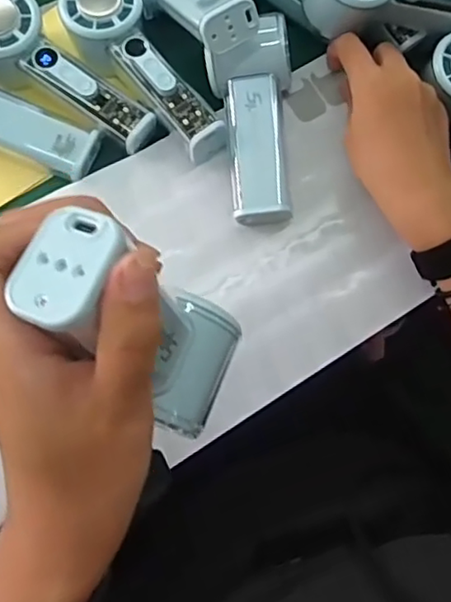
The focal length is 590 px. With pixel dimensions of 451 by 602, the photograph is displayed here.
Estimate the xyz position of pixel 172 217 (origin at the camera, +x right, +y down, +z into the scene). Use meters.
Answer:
(-0.037, -0.061, 0.413)

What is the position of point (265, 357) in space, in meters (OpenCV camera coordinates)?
(0.027, 0.033, 0.401)

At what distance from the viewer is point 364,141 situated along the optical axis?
0.373 meters

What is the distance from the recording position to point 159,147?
41.8 centimetres

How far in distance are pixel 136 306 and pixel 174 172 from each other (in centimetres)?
24.1

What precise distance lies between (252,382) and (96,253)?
0.219 meters

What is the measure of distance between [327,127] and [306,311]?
0.455 feet

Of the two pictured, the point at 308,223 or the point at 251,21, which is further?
the point at 308,223

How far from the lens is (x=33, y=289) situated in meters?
0.194

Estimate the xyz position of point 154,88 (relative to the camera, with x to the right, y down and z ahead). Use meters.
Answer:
(-0.049, -0.148, 0.390)

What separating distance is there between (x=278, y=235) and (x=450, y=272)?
0.387ft

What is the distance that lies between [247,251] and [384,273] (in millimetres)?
95

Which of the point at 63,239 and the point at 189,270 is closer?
the point at 63,239

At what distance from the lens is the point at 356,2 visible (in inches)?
13.88

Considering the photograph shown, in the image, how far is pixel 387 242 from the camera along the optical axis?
0.401 meters

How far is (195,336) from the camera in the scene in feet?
0.948

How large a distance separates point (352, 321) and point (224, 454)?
0.141m

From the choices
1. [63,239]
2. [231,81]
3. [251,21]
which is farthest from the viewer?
[231,81]

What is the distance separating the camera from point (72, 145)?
40.5 cm

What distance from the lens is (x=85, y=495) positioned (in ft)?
0.711

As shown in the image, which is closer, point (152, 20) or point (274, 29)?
point (274, 29)

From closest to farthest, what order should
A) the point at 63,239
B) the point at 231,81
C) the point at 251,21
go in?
the point at 63,239 → the point at 251,21 → the point at 231,81

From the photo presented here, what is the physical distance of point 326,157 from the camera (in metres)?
0.420
